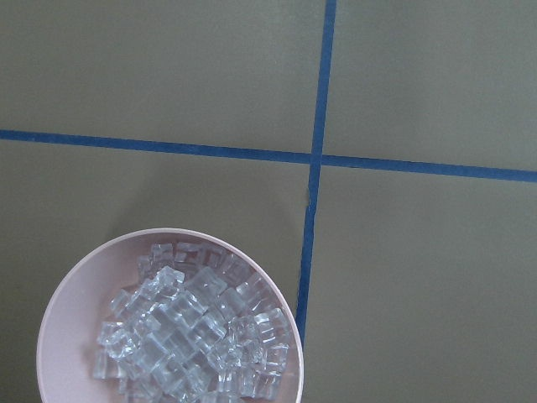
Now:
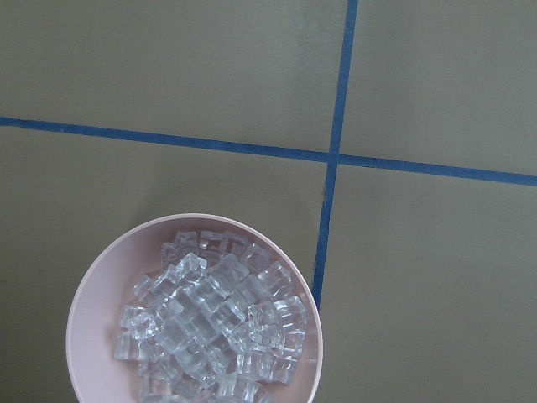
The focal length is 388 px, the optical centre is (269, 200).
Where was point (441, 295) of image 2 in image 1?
[434, 299]
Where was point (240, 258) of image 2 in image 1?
[218, 270]
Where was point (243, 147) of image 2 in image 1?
[221, 150]
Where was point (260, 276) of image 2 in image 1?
[239, 289]
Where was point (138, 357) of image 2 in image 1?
[118, 375]
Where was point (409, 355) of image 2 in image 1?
[402, 363]
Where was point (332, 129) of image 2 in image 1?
[314, 128]
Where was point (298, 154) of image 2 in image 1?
[279, 156]
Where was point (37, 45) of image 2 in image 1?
[3, 51]
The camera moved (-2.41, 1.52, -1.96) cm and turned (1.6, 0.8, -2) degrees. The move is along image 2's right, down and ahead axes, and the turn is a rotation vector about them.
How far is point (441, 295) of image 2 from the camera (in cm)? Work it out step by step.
In image 1: (434, 299)
Lens distortion: small
With the camera's turn undone = (434, 299) rotated by (-1.6, -0.8, 2) degrees = (425, 316)
Shift in y = 316 - 295 = 21 px
Pixels from centre = 316 - 200 = 116 px
Depth = (focal length · move down - pixels from centre · move ahead) / shift = (388 · 1.52 - 116 · (-1.96)) / 21 = (589.76 - (-227.36)) / 21 = 817.12 / 21 = 38.9 cm
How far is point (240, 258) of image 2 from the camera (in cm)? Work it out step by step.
In image 1: (218, 270)
Lens distortion: small
With the camera's turn undone = (218, 270) rotated by (-1.6, -0.8, 2) degrees = (210, 279)
Shift in x = 210 - 240 = -30 px
Pixels from centre = 210 - 269 = -59 px
Depth = (focal length · move right - pixels from centre · move ahead) / shift = (388 · (-2.41) - (-59) · (-1.96)) / (-30) = (-935.08 - 115.64) / (-30) = -1050.72 / (-30) = 35.0 cm
